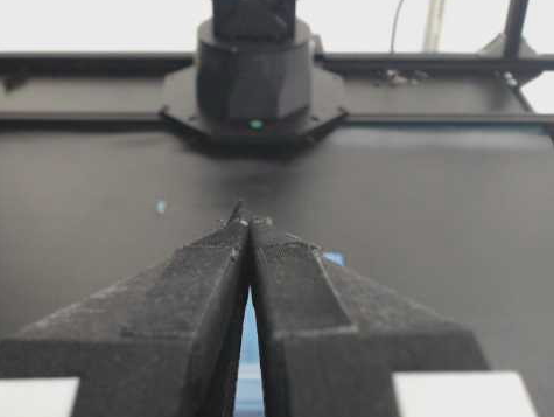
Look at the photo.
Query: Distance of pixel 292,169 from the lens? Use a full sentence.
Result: Along the camera's viewing axis, pixel 292,169 is 0.72 meters out.
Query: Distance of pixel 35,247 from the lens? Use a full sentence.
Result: Along the camera's viewing axis, pixel 35,247 is 0.60 meters out.
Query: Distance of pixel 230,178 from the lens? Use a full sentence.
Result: Along the camera's viewing axis, pixel 230,178 is 0.70 meters out.
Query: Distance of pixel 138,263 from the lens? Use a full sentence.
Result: Along the camera's viewing axis, pixel 138,263 is 0.58 meters out.
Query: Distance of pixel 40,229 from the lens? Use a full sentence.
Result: Along the camera's viewing axis, pixel 40,229 is 0.62 meters out.
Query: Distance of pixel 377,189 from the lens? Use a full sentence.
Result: Along the camera's viewing axis, pixel 377,189 is 0.69 meters out.
